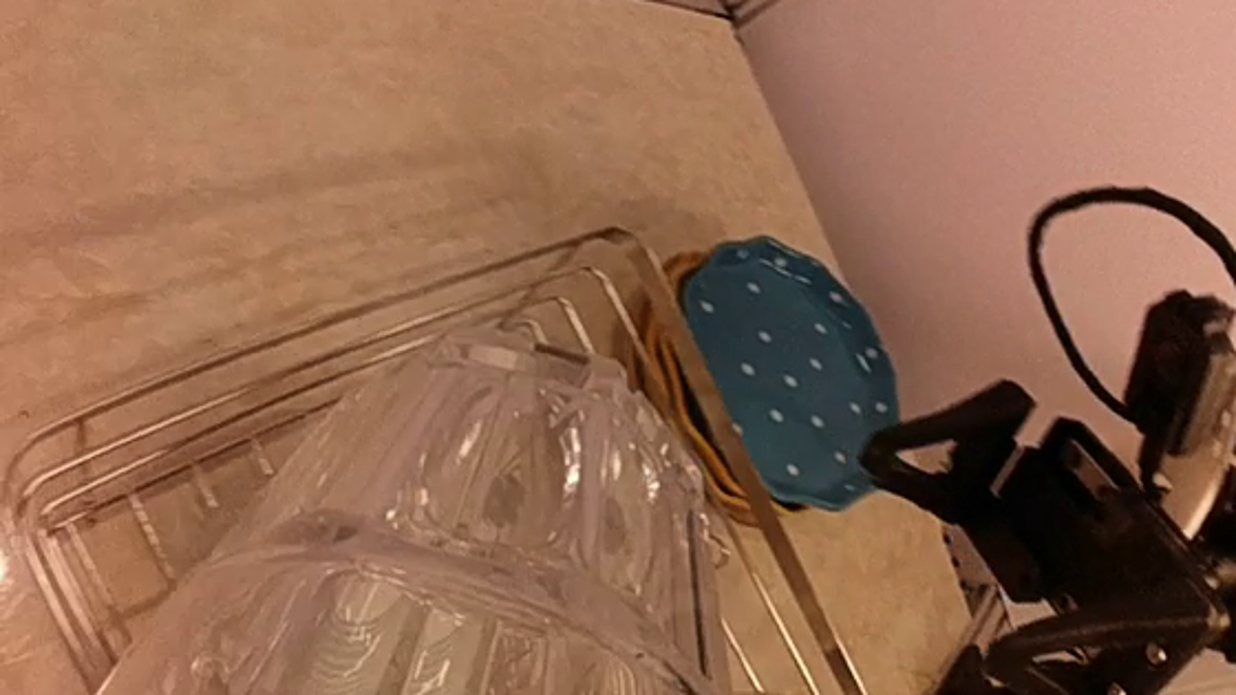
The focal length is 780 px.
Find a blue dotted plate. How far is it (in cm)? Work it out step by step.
Position in the image: (791, 347)
Edge pixels: (742, 243), (860, 494)
Span in the image = √((860 - 742)² + (494 - 243)²) = 277 px
True span ≈ 19.1 cm
Distance = focal length · true span / span in the image = 780 · 19.1 / 277 = 53.8 cm
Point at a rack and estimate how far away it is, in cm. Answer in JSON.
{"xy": [129, 486], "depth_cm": 25.9}
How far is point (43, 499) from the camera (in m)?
0.228
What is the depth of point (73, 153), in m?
0.271
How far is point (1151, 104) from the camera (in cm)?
63.2
